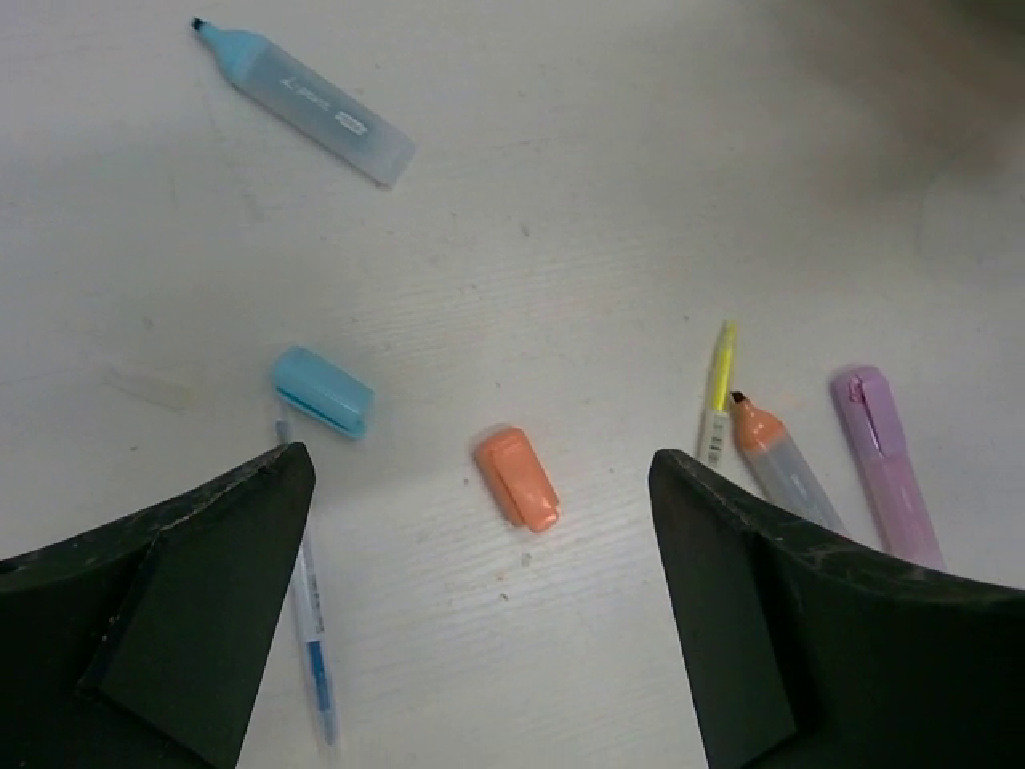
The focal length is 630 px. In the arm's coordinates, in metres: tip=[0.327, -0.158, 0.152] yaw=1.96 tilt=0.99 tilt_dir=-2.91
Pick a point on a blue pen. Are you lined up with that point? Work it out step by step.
Blue pen: at (305, 591)
Going straight down, the gripper lands at: (421, 452)
Offset right in the image ≈ -0.048 m
Offset up in the image ≈ -0.059 m
Image right, in the arm's axes = (cos(yaw), sin(yaw)) = (cos(1.96), sin(1.96)) = (-0.379, 0.925)
Image up, in the arm's axes = (-sin(yaw), cos(yaw)) = (-0.925, -0.379)
Move = offset right · image right + offset up · image up = -0.048 · (-0.379, 0.925) + (-0.059) · (-0.925, -0.379) = (0.073, -0.022) m
Target = tip + move = (0.327, -0.158) + (0.073, -0.022) = (0.400, -0.180) m
Length of the move = √(0.073² + (-0.022)²) = 0.076 m
Lined up (within 0.02 m)? 0.076 ≥ 0.02, so no
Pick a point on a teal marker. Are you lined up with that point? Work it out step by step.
Teal marker: at (253, 64)
Going straight down, the gripper lands at: (421, 452)
Offset right in the image ≈ -0.074 m
Offset up in the image ≈ 0.161 m
Image right, in the arm's axes = (cos(yaw), sin(yaw)) = (cos(1.96), sin(1.96)) = (-0.379, 0.925)
Image up, in the arm's axes = (-sin(yaw), cos(yaw)) = (-0.925, -0.379)
Move = offset right · image right + offset up · image up = -0.074 · (-0.379, 0.925) + 0.161 · (-0.925, -0.379) = (-0.121, -0.129) m
Target = tip + move = (0.327, -0.158) + (-0.121, -0.129) = (0.206, -0.287) m
Length of the move = √((-0.121)² + (-0.129)²) = 0.177 m
Lined up (within 0.02 m)? 0.177 ≥ 0.02, so no
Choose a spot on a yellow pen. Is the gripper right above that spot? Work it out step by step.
Yellow pen: at (716, 415)
Going straight down, the gripper lands at: (421, 452)
Offset right in the image ≈ 0.142 m
Offset up in the image ≈ 0.019 m
Image right, in the arm's axes = (cos(yaw), sin(yaw)) = (cos(1.96), sin(1.96)) = (-0.379, 0.925)
Image up, in the arm's axes = (-sin(yaw), cos(yaw)) = (-0.925, -0.379)
Move = offset right · image right + offset up · image up = 0.142 · (-0.379, 0.925) + 0.019 · (-0.925, -0.379) = (-0.071, 0.124) m
Target = tip + move = (0.327, -0.158) + (-0.071, 0.124) = (0.256, -0.034) m
Length of the move = √((-0.071)² + 0.124²) = 0.143 m
Lined up (within 0.02 m)? 0.143 ≥ 0.02, so no
